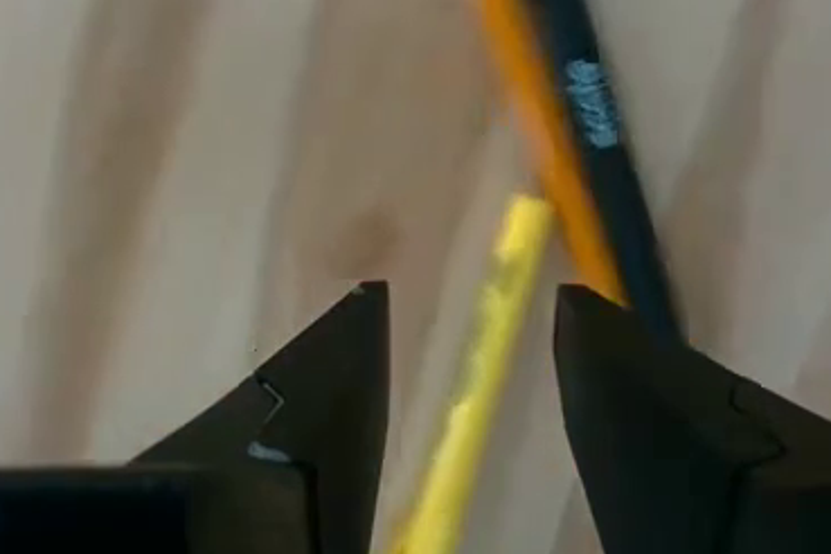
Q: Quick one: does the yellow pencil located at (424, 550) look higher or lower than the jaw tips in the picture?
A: In the picture, the yellow pencil located at (424, 550) appears lower than the jaw tips.
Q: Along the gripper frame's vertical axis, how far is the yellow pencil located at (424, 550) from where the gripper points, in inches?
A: Move the gripper 4 in down.
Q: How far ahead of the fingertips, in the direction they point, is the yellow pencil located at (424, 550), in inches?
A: It's 2 in.
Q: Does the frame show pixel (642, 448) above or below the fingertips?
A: Pixel (642, 448) appears below the fingertips in the frame.
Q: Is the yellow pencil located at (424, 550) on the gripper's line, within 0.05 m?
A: no
